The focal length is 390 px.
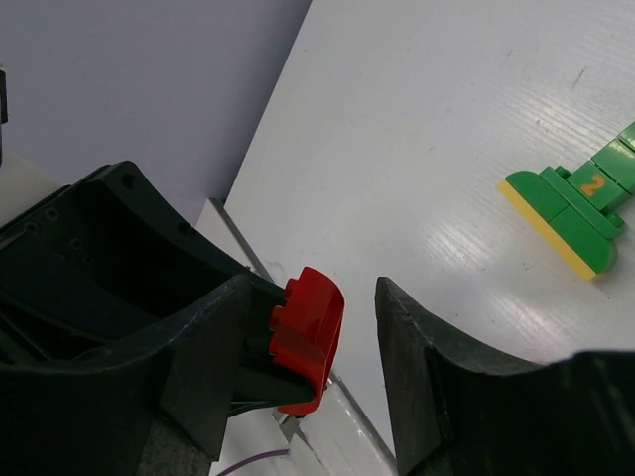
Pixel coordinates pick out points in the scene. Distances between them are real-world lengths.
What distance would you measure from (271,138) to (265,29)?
0.521 ft

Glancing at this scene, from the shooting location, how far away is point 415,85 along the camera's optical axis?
0.400 metres

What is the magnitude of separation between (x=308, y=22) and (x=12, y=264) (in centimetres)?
50.8

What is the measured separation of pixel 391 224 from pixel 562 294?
0.172m

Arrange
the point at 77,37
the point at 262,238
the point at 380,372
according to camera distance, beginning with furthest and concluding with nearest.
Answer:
the point at 262,238
the point at 77,37
the point at 380,372

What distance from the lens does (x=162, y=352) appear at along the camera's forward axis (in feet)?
0.252

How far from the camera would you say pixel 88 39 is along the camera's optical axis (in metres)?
0.462

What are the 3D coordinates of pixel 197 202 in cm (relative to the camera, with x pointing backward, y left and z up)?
(-69.4, 22.7, 5.9)

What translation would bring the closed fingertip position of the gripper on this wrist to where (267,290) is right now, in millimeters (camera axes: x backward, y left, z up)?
(-27, 21, -6)

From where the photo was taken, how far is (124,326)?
0.463 ft

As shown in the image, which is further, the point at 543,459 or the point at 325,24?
the point at 325,24

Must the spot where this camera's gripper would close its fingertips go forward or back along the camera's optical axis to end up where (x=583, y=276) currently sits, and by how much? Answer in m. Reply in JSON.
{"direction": "forward", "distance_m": 0.114}

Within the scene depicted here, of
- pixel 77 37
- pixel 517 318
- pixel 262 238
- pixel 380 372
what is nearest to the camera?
pixel 517 318

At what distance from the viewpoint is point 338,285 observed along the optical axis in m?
0.469

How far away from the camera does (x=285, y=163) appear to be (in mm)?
551

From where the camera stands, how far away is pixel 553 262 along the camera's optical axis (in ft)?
0.996

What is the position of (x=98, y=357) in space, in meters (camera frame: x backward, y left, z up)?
(-0.073, 0.043, -0.023)

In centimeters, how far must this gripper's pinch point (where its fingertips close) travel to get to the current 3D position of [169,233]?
7.2

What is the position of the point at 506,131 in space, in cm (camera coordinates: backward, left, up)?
(-33.2, -15.6, 9.0)

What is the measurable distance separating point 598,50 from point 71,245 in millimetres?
362

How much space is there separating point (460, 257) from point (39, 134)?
532 millimetres

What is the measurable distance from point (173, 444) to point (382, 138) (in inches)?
15.42

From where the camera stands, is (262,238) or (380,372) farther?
(262,238)

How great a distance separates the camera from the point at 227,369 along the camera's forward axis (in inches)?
4.73

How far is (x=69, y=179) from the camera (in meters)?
0.548

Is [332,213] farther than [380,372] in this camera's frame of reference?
Yes

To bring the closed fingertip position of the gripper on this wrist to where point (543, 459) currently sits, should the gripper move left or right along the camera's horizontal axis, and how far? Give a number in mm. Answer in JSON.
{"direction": "right", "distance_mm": 29}
